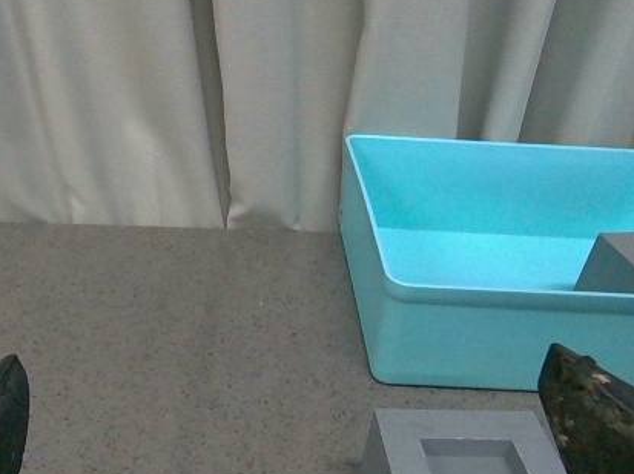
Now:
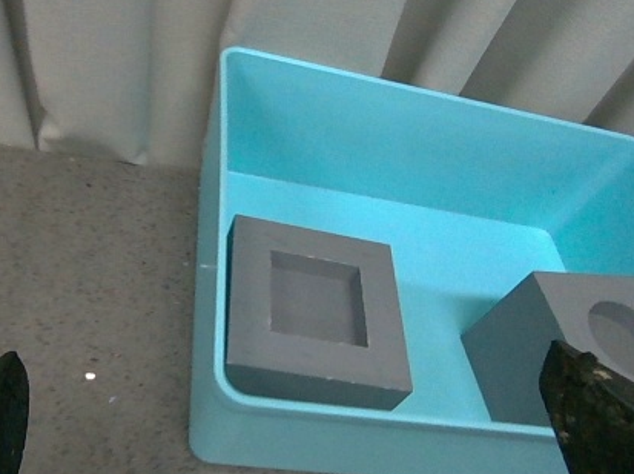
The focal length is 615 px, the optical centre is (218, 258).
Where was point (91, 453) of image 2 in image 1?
[305, 382]
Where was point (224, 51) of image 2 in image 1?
[348, 137]
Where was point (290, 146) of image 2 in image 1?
[403, 199]
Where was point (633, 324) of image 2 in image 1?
out of view
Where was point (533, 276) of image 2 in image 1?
[601, 237]
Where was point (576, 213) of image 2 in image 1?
out of view
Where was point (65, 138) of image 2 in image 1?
[246, 215]
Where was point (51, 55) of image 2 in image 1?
[240, 153]
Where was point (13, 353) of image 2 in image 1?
on the gripper
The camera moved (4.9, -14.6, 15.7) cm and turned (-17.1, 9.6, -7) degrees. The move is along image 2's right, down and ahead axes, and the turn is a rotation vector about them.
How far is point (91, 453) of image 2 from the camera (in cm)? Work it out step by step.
Match in image 1: (305, 382)
Lens distortion: small
Without the rotation = (305, 382) rotated by (17.1, -9.6, 7) degrees = (196, 200)
Parallax in y = 200 − 453 = -253 px
Pixels from centre = 200 − 258 = -58 px
Depth = (focal length × move down − pixels from centre × move ahead) ÷ parallax = (615 × (-14.6) − (-58) × 15.7) ÷ (-253) = (-8979 − (-910.6)) ÷ (-253) = -8068.4 ÷ (-253) = 31.9 cm
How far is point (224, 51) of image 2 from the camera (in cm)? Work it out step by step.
Match in image 1: (348, 137)
Lens distortion: small
Without the rotation = (348, 137) rotated by (17.1, -9.6, 7) degrees = (277, -54)
Parallax in y = -54 − 51 = -105 px
Pixels from centre = -54 − 258 = -312 px
Depth = (focal length × move down − pixels from centre × move ahead) ÷ parallax = (615 × (-14.6) − (-312) × 15.7) ÷ (-105) = (-8979 − (-4898.4)) ÷ (-105) = -4080.6 ÷ (-105) = 38.9 cm
